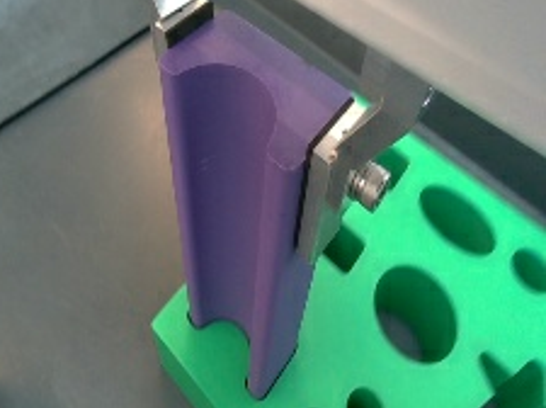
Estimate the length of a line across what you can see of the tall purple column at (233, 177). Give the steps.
Real span: about 13.3 cm
Edges: (202, 323), (265, 36)
Apparent span = sqrt((265 - 202)^2 + (323 - 36)^2) = 294 px
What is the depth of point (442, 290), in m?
0.25
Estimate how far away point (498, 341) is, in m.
0.23
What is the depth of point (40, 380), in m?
0.27
